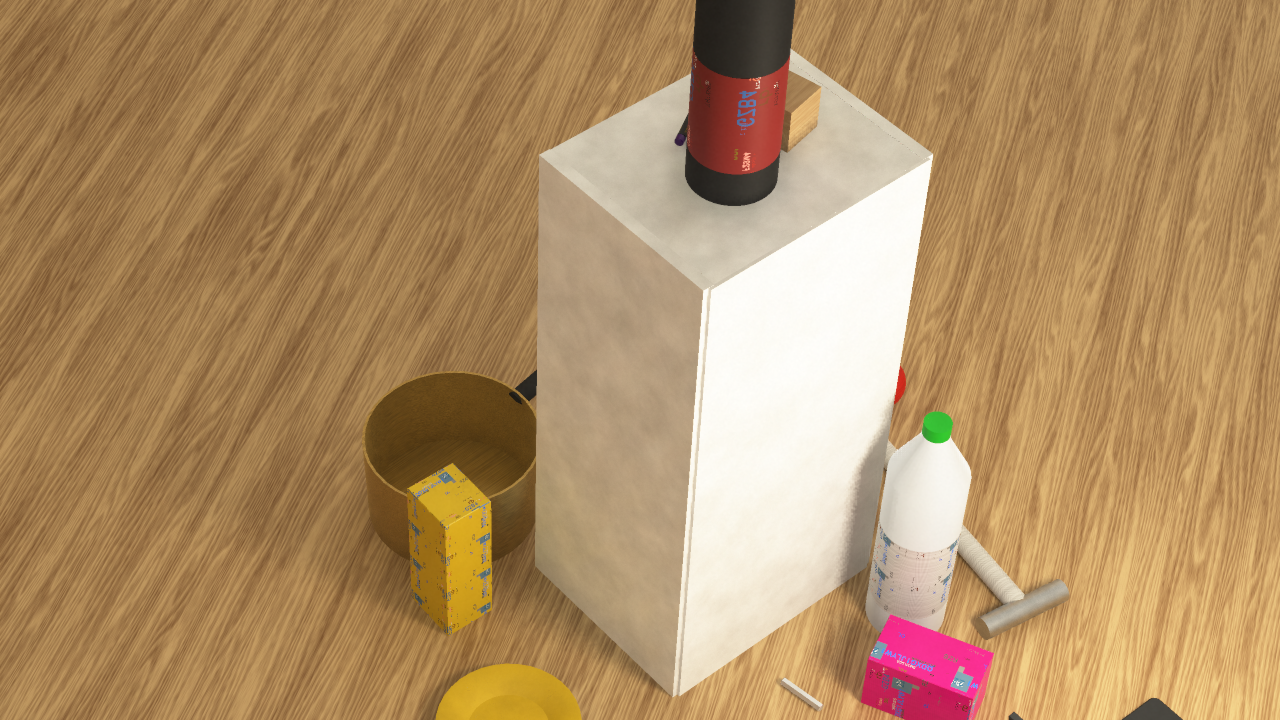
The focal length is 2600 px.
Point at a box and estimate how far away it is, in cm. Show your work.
Pixel: (450, 548)
Edge pixels: (410, 551), (491, 547)
Apparent size = √((491 - 410)² + (551 - 547)²) = 81 px
Actual size ≈ 9.0 cm
Distance = focal length × actual size / apparent size = 2600 × 9.0 / 81 = 288.9 cm
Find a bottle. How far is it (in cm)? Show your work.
Pixel: (919, 528)
Edge pixels: (879, 517), (960, 530)
Apparent size = √((960 - 879)² + (530 - 517)²) = 82 px
Actual size ≈ 8.6 cm
Distance = focal length × actual size / apparent size = 2600 × 8.6 / 82 = 272.7 cm
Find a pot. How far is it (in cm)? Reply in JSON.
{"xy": [457, 434], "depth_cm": 302.4}
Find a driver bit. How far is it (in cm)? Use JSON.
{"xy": [802, 694], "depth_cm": 279.1}
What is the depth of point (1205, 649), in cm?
286.3
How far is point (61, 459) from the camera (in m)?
2.99
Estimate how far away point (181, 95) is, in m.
3.44
